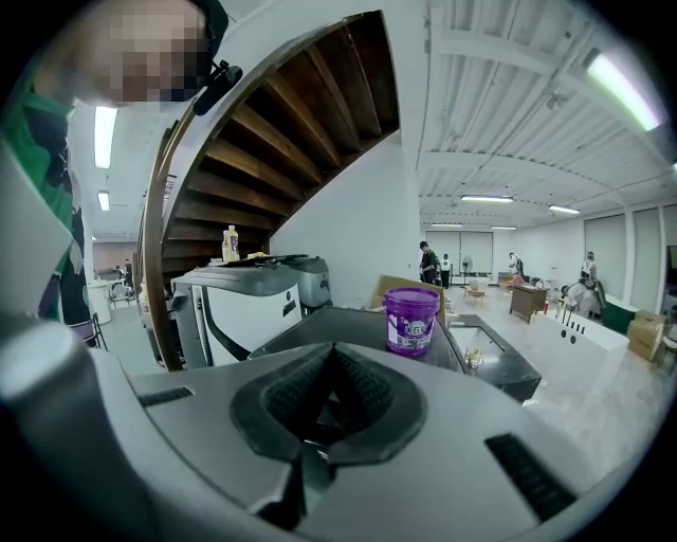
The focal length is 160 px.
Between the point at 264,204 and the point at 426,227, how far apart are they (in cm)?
496.6

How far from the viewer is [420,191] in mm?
3321

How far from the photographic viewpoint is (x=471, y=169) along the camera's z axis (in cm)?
207.6

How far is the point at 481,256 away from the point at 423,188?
3.456 m

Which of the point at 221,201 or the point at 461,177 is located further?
the point at 461,177

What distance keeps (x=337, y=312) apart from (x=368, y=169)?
154.2 centimetres

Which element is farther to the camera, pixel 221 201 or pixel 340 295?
pixel 340 295

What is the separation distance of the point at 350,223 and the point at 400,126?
1.150 meters

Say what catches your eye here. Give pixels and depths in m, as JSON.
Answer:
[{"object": "purple tub", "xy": [412, 322], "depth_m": 0.395}]

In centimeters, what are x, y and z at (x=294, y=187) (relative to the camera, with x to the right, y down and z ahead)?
(-46.3, -85.9, 160.6)

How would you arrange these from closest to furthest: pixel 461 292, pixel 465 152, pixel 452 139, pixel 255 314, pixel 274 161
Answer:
pixel 255 314, pixel 274 161, pixel 452 139, pixel 465 152, pixel 461 292

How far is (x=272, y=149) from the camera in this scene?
39.41 inches

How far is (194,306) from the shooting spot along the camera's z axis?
23.69 inches

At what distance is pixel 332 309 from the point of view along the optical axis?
0.809 m

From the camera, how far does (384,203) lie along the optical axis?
5.135 feet

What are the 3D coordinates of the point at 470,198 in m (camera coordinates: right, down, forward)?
(2.722, -1.401, 2.571)

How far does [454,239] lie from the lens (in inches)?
183.20

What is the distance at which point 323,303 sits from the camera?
57.27 inches
